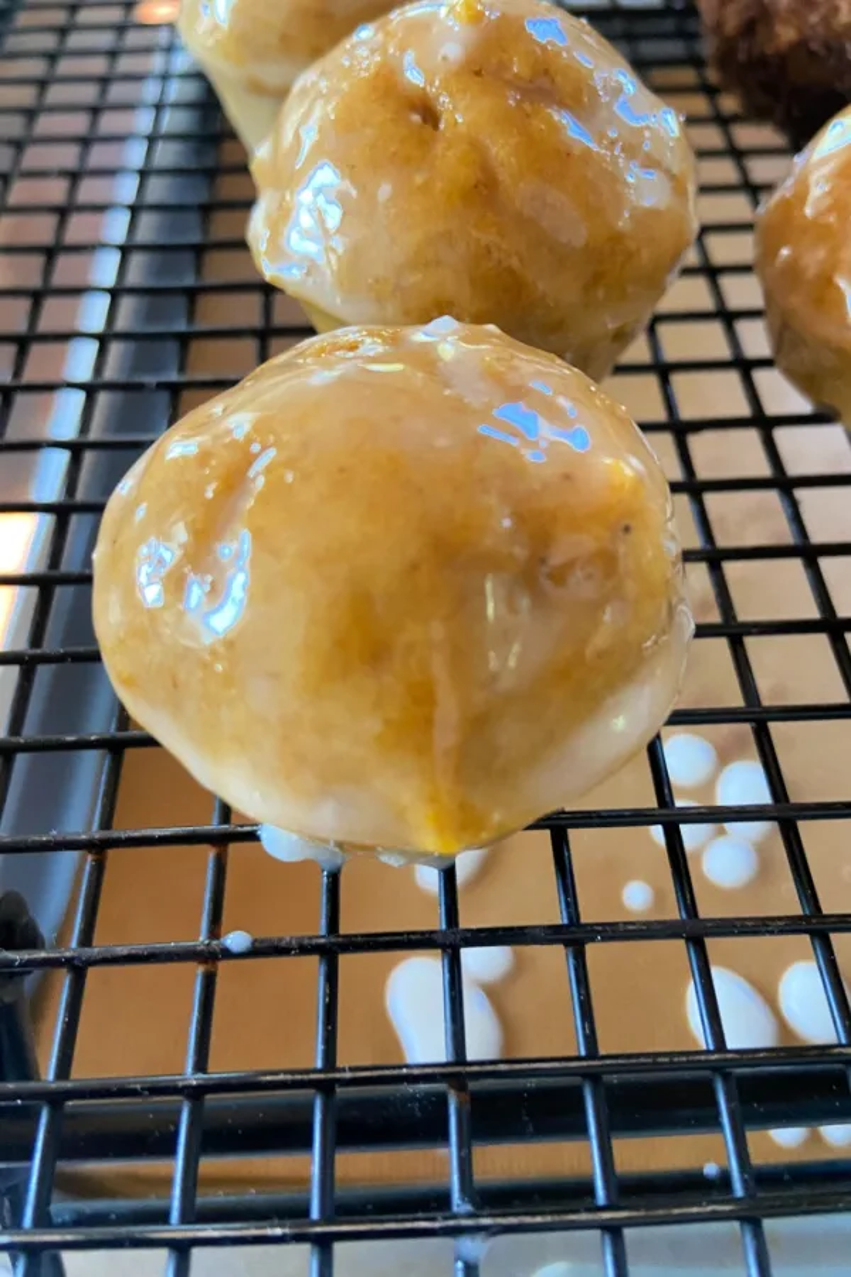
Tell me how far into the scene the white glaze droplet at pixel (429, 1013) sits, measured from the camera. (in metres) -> Estimated at 0.166 metres.
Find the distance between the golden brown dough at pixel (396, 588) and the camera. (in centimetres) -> 12.5 centimetres, roughly.
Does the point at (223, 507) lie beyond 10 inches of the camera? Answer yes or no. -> No
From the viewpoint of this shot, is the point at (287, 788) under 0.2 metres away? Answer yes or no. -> Yes
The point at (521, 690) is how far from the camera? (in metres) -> 0.127 metres.
